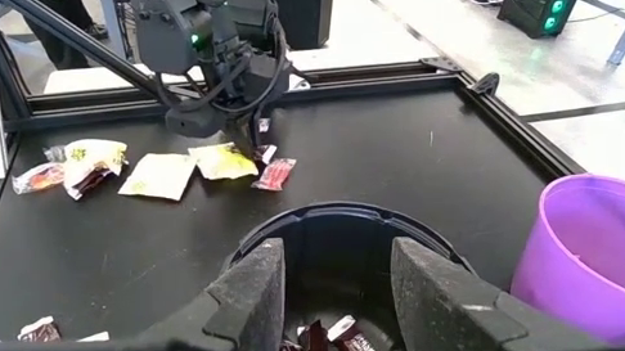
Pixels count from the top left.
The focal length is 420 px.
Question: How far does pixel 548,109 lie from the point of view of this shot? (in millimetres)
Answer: 2457 millimetres

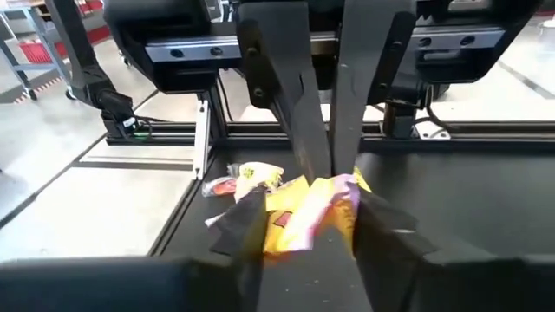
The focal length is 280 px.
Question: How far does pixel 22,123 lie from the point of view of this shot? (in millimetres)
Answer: 2797 millimetres

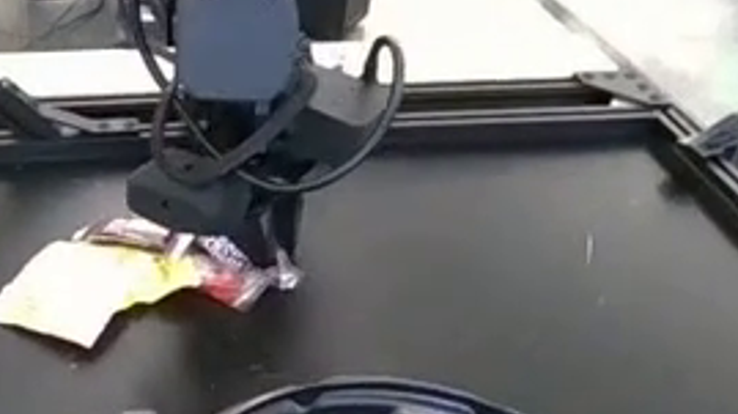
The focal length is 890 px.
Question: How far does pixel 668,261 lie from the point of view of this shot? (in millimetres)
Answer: 671 millimetres

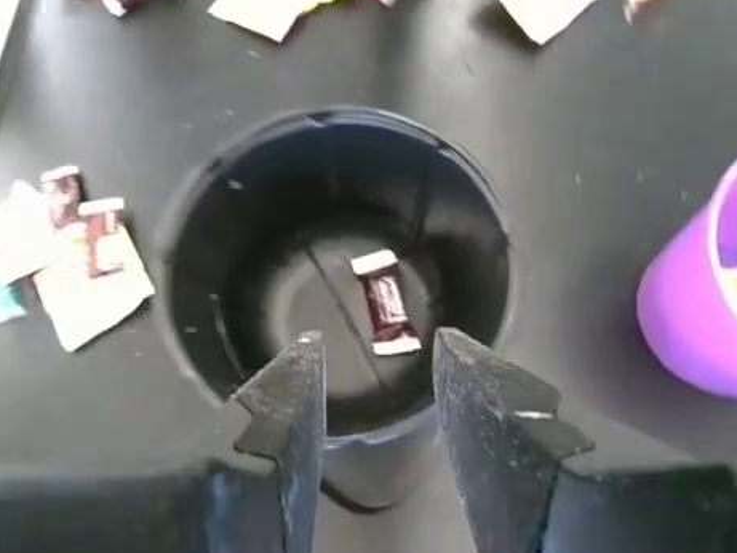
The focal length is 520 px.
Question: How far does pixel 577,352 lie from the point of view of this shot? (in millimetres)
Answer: 372 millimetres

